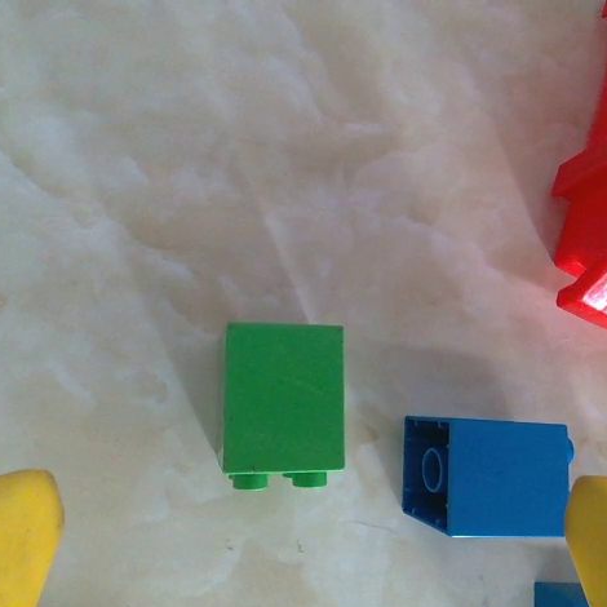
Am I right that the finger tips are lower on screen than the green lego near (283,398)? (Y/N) Y
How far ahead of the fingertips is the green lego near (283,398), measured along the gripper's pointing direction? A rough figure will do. 4 cm
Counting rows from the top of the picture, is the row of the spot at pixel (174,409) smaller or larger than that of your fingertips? smaller
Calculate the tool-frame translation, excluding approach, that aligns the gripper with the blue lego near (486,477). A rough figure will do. right 5 cm / down 3 cm
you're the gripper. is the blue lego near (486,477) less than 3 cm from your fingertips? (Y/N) N
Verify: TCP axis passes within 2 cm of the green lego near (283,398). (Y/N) Y
